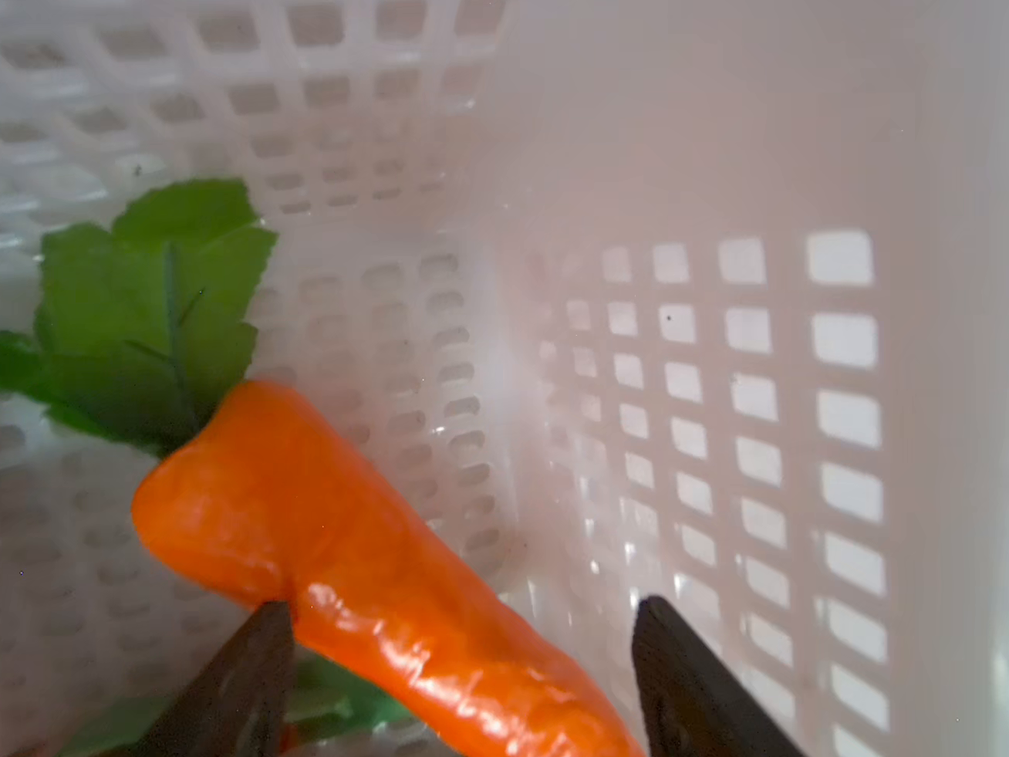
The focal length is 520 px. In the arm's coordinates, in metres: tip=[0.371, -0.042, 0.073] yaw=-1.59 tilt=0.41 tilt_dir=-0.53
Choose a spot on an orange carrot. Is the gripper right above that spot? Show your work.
Orange carrot: at (477, 675)
Going straight down, the gripper lands at: (434, 544)
Offset right in the image: about 0.006 m
Offset up in the image: about -0.019 m
Image right, in the arm's axes = (cos(yaw), sin(yaw)) = (cos(-1.59), sin(-1.59)) = (-0.019, -1.000)
Image up, in the arm's axes = (-sin(yaw), cos(yaw)) = (1.000, -0.019)
Move = offset right * image right + offset up * image up = 0.006 * (-0.019, -1.000) + (-0.019) * (1.000, -0.019) = (-0.019, -0.006) m
New position = tip + move = (0.371, -0.042) + (-0.019, -0.006) = (0.352, -0.048) m
Length of the move = sqrt((-0.019)^2 + (-0.006)^2) = 0.01992 m
Lined up (within 0.02 m)? 0.01992 < 0.02, so yes
